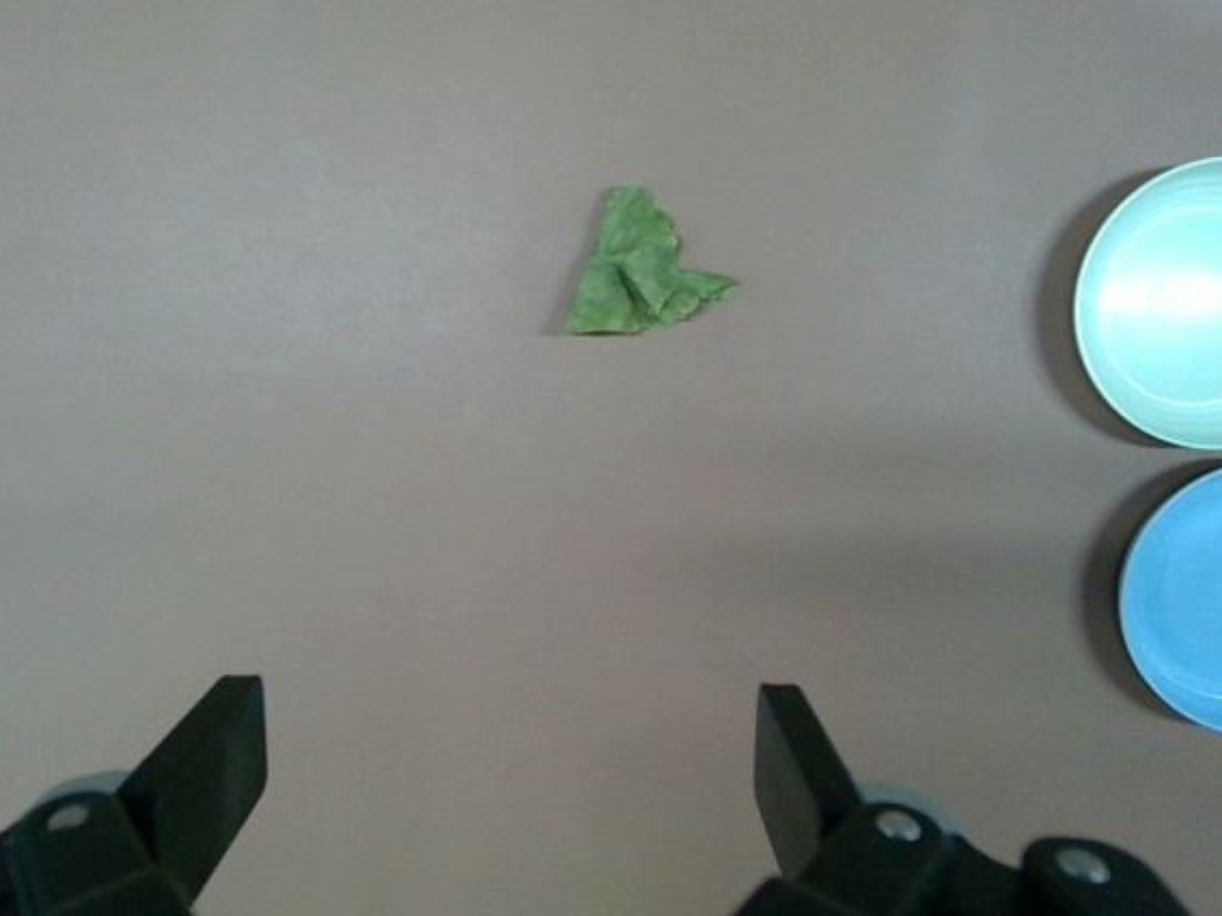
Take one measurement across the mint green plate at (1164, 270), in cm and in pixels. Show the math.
True span ≈ 17.9 cm
Edge pixels: (1160, 175), (1160, 438)
Span in the image = 438 - 175 = 263 px
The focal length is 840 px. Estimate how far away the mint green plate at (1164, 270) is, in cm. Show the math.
Depth = focal length * true span / span in the image = 840 * 17.9 / 263 = 57.2 cm
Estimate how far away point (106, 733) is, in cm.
64.4
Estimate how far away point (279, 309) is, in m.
0.615
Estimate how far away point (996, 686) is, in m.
0.612
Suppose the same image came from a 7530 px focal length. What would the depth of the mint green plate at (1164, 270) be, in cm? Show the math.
Depth = focal length * true span / span in the image = 7530 * 17.9 / 263 = 512.5 cm
